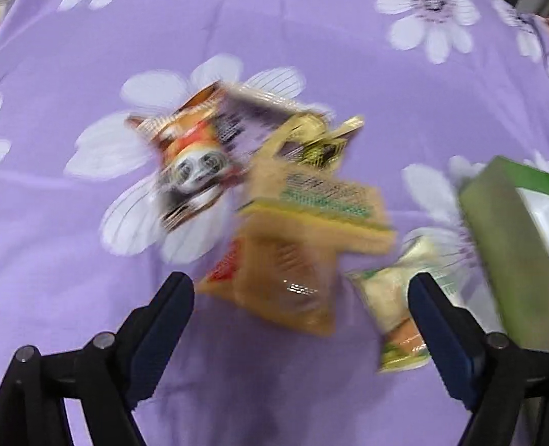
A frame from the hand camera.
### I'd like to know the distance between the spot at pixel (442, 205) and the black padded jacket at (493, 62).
I can't spot any black padded jacket.

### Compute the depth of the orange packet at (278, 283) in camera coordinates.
As far as I can tell, the orange packet at (278, 283) is 0.17 meters from the camera.

